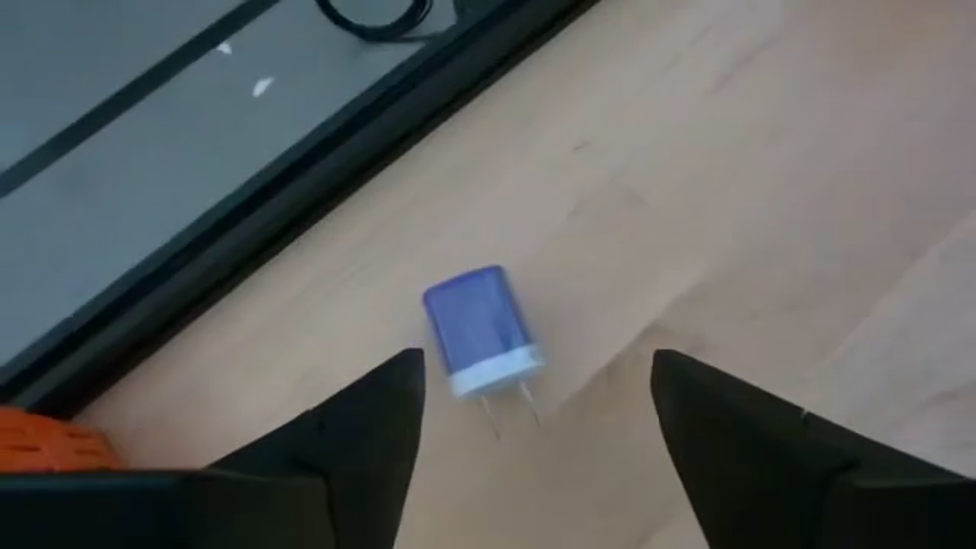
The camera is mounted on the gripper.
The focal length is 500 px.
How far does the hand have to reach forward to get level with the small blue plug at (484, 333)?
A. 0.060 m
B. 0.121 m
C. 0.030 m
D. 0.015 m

C

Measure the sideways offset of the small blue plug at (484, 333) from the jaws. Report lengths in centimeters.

left: 1.2 cm

